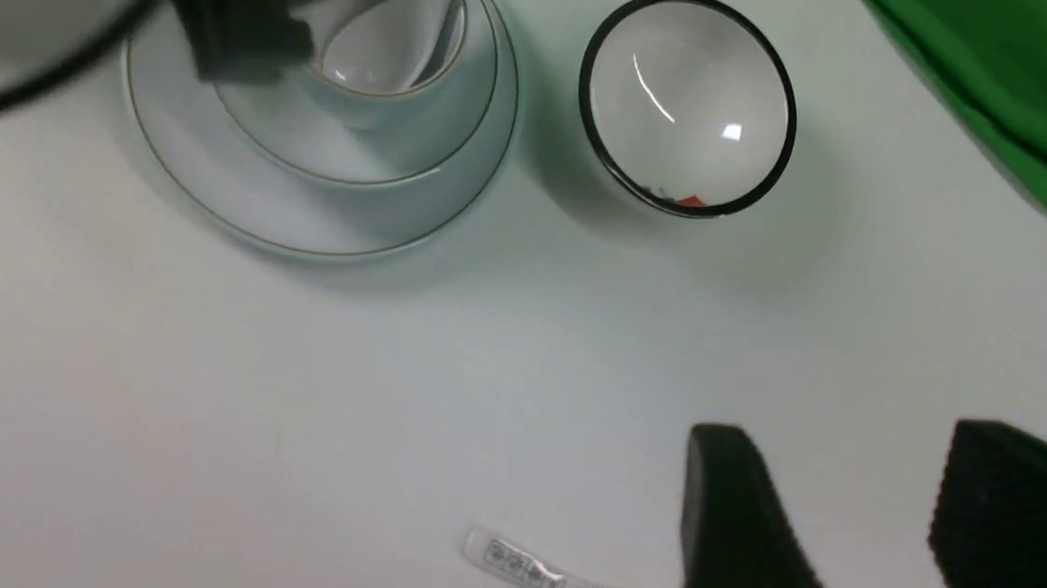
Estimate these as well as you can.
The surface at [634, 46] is 4 centimetres above the work surface.
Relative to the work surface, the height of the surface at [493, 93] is 2 centimetres.
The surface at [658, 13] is 5 centimetres above the work surface.
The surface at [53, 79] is 0 centimetres above the work surface.
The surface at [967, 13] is 4 centimetres above the work surface.
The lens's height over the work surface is 40 centimetres.
